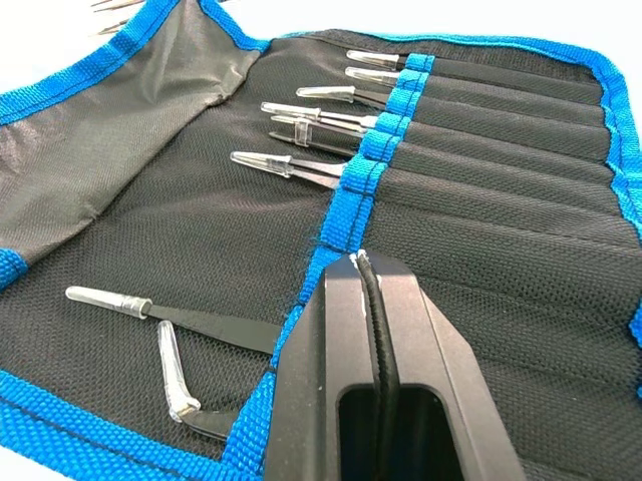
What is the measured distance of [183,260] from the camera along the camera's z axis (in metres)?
0.133

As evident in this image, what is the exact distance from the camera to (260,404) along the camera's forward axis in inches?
3.80

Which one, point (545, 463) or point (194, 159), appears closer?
point (545, 463)

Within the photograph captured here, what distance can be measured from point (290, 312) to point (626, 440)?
8.7cm

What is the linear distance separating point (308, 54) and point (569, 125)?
125 mm

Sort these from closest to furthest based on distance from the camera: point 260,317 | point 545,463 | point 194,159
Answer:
1. point 545,463
2. point 260,317
3. point 194,159

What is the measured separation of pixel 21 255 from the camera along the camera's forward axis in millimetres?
130

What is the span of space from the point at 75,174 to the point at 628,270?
188mm

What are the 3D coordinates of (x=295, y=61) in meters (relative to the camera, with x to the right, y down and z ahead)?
(-0.013, -0.089, 0.198)

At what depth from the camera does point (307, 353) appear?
0.064m

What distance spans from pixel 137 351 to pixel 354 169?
0.295ft

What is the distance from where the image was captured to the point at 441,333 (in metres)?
0.066

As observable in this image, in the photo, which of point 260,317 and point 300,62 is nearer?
point 260,317

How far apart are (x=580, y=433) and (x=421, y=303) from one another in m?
0.060

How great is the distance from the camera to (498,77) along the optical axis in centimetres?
18.5

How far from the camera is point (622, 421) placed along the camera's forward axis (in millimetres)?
91

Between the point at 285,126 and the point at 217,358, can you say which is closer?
the point at 217,358

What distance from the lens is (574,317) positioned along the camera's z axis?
0.103 metres

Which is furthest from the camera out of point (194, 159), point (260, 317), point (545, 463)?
point (194, 159)

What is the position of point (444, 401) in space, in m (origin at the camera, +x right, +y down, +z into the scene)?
(0.017, 0.023, 0.055)

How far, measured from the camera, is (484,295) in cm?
11.2

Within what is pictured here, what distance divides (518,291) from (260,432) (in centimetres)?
7.8

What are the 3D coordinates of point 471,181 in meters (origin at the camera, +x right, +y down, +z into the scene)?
(0.056, -0.021, 0.144)
